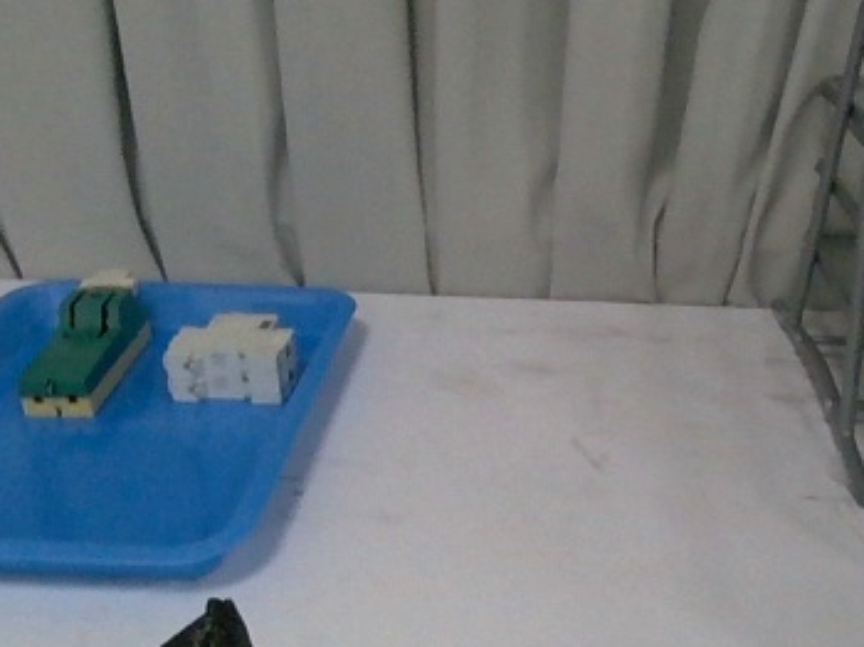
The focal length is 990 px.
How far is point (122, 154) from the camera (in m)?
0.744
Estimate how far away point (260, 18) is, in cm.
67.4
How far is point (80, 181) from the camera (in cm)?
75.2
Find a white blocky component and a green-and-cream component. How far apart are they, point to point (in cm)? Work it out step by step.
White blocky component: at (230, 361), depth ≈ 65.3 cm
Green-and-cream component: at (85, 351), depth ≈ 66.4 cm
Offset in the image plane ≈ 10.3 cm
Depth offset = 66.4 − 65.3 = 1.1 cm
Distance = √(offset in the image plane² + depth offset²) = √(10.3² + 1.1²) = 10.4 cm
